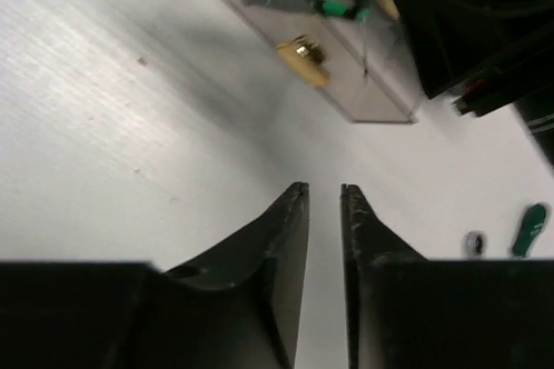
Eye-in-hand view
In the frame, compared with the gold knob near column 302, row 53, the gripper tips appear lower.
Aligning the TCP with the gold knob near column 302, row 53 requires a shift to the left.
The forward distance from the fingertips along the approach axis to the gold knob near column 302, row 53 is 5 inches.
